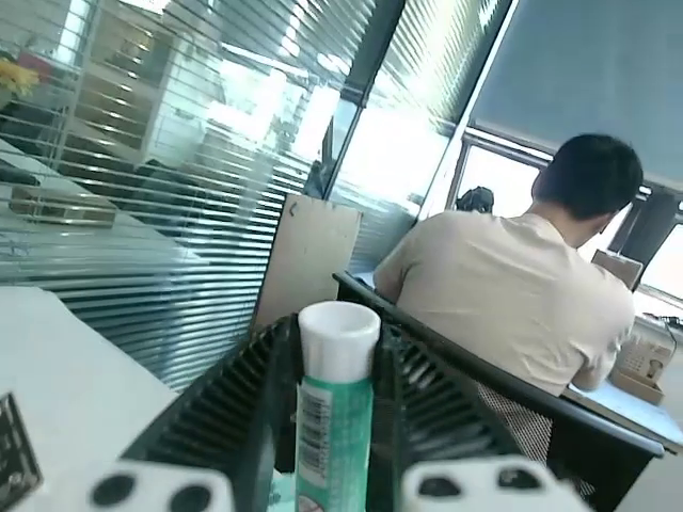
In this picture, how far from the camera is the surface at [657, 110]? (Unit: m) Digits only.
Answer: 2.041
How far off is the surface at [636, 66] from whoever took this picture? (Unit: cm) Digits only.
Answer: 206.9
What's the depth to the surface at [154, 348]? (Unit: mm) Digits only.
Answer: 1064
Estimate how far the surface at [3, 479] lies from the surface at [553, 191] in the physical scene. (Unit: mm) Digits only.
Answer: 896
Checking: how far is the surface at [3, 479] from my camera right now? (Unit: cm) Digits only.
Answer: 37.8
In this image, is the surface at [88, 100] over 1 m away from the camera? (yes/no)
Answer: No.
